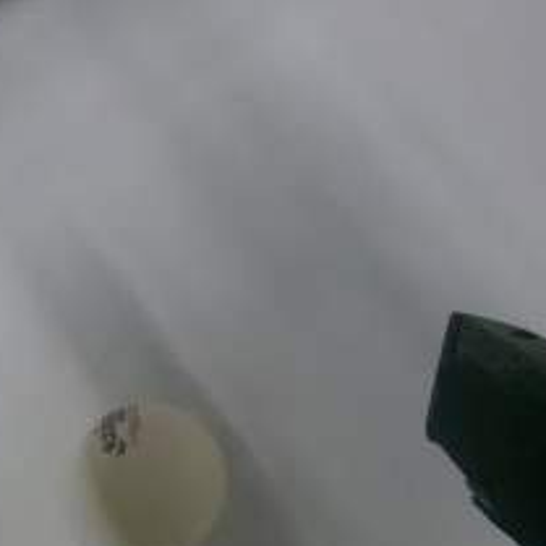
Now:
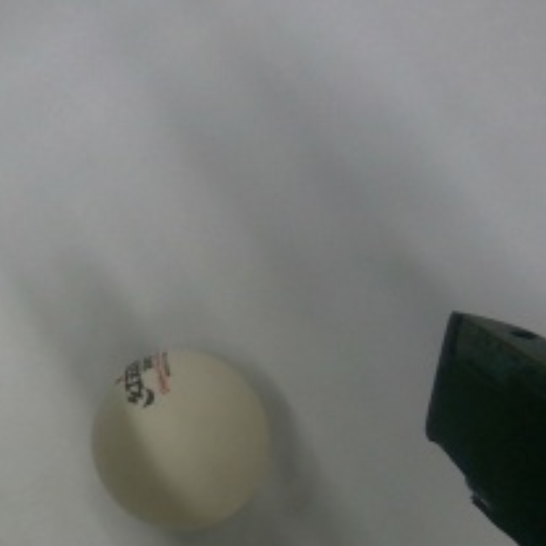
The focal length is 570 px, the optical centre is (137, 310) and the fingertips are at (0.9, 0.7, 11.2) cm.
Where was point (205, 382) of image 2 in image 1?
[169, 432]
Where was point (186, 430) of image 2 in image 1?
[153, 475]
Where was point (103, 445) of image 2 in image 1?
[81, 485]
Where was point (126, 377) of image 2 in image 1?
[102, 428]
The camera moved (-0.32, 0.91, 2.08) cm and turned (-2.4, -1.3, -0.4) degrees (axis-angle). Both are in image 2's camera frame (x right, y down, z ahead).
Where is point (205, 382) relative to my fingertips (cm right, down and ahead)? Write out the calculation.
Same point in image 1: (169, 432)
Lens distortion: small
Corrected for the turn = (169, 432) rotated by (2.4, 1.3, 0.4) degrees = (181, 408)
Shift in y = 408 - 382 = 26 px
Pixels from centre = 408 - 310 = 98 px
Depth = (focal length * move down - pixels from centre * move ahead) / shift = (570 * 0.91 - 98 * 2.08) / 26 = (518.7 - 203.84) / 26 = 314.86 / 26 = 12.1 cm
Right of the camera = (x - centre x) * depth / focal length = (205 - 137) * 12.1 / 570 = 1.4 cm
Down from the camera = (y - centre y) * depth / focal length = (382 - 310) * 12.1 / 570 = 1.5 cm
From the fingertips = (right, down, depth) - fingertips = (1.4, 1.5, 12.1) - (0.9, 0.7, 11.2) = (0.5, 0.8, 0.9) cm
Would the fingertips close on that exact spot? maybe
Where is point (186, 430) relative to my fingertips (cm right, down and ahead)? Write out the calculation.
Same point in image 1: (153, 475)
Lens distortion: small
Corrected for the turn = (153, 475) rotated by (2.4, 1.3, 0.4) degrees = (165, 450)
Shift in x = 165 - 186 = -21 px
Pixels from centre = 165 - 137 = 28 px
Depth = (focal length * move right - pixels from centre * move ahead) / shift = (570 * (-0.32) - 28 * 2.08) / (-21) = (-182.4 - 58.24) / (-21) = -240.64 / (-21) = 11.5 cm
Right of the camera = (x - centre x) * depth / focal length = (186 - 137) * 11.5 / 570 = 1.0 cm
Down from the camera = (y - centre y) * depth / focal length = (430 - 310) * 11.5 / 570 = 2.4 cm
From the fingertips = (right, down, depth) - fingertips = (1.0, 2.4, 11.5) - (0.9, 0.7, 11.2) = (0.1, 1.7, 0.3) cm
Would the fingertips close on that exact spot? maybe
